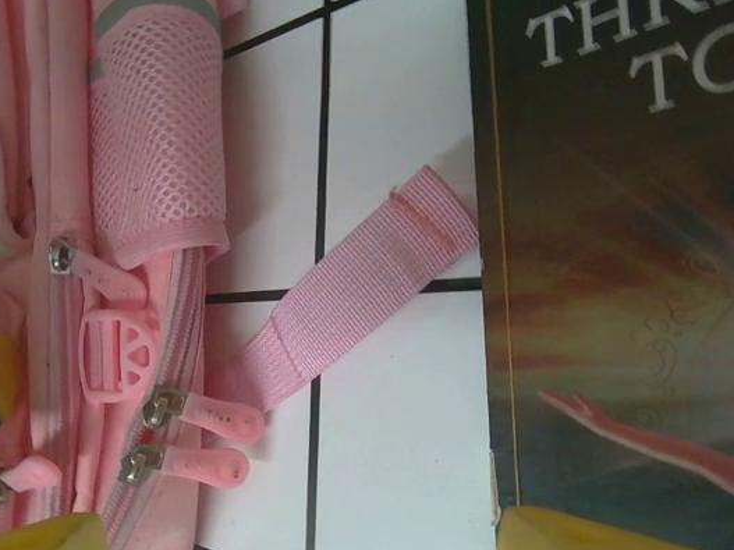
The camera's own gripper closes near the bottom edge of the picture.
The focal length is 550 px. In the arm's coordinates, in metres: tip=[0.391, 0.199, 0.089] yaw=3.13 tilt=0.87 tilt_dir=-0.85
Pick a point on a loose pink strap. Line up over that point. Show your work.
Loose pink strap: at (360, 295)
Going straight down, the gripper lands at: (473, 488)
Gap right in the picture ≈ -0.032 m
Gap up in the picture ≈ 0.059 m
Picture right, in the arm's axes = (cos(yaw), sin(yaw)) = (cos(3.13), sin(3.13)) = (-1.000, 0.012)
Picture up, in the arm's axes = (-sin(yaw), cos(yaw)) = (-0.012, -1.000)
Move = gap right × picture right + gap up × picture up = -0.032 × (-1.000, 0.012) + 0.059 × (-0.012, -1.000) = (0.031, -0.059) m
Goal = tip + move = (0.391, 0.199) + (0.031, -0.059) = (0.422, 0.140) m
Distance to move = √(0.031² + (-0.059)²) = 0.067 m
Lined up to begin with (within 0.02 m)? 0.067 ≥ 0.02, so no
